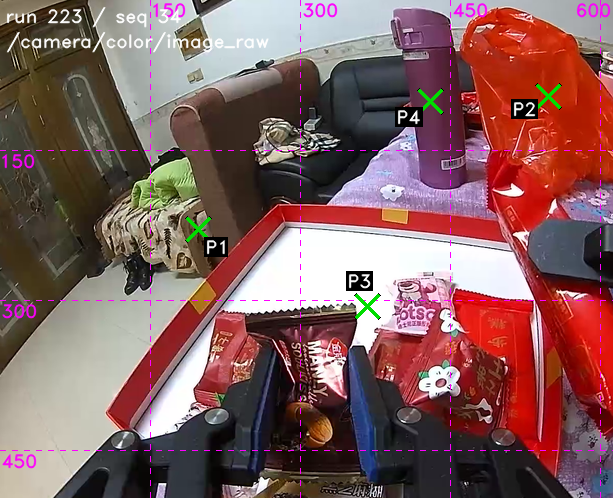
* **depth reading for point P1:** 148.5 centimetres
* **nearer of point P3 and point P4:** point P3
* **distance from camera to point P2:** 25.7 centimetres
